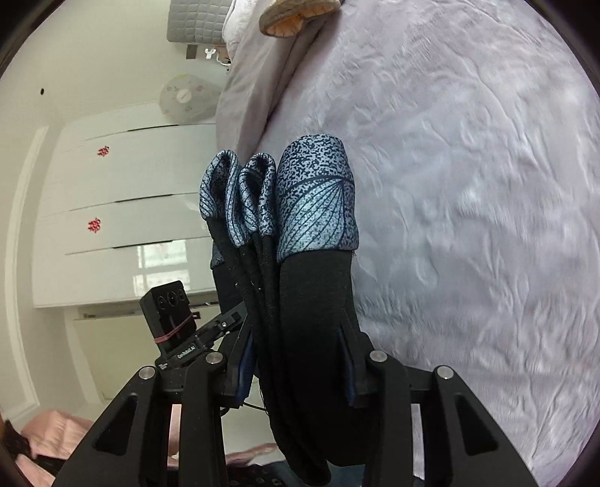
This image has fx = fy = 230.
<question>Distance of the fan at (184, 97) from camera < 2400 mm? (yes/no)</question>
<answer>yes</answer>
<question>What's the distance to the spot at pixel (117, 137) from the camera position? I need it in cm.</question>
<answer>131.5 cm</answer>
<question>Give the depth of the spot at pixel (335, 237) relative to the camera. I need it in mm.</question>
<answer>85 mm</answer>
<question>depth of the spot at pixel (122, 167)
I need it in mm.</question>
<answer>1338 mm</answer>
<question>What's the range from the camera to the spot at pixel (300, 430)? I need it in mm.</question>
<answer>91 mm</answer>
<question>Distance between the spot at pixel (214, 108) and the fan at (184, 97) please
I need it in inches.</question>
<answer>12.0 in</answer>
